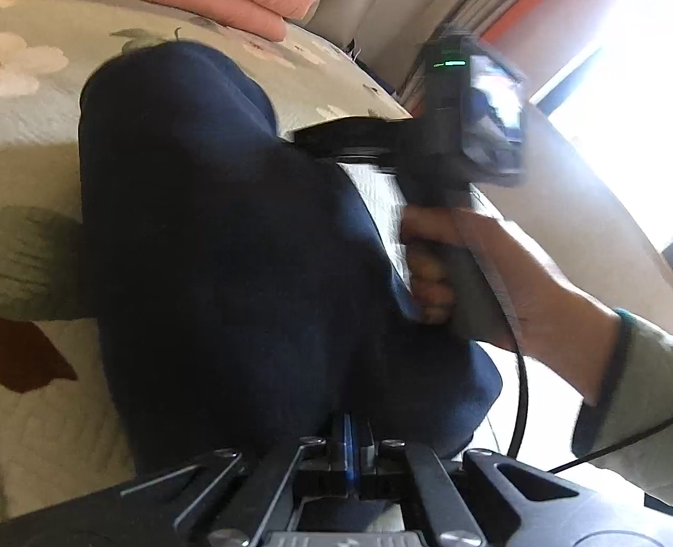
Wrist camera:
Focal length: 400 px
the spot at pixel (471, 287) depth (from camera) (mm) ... 215
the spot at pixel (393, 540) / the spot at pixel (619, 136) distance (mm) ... 1993
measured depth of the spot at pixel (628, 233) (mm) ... 1394
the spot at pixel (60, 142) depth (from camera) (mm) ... 238
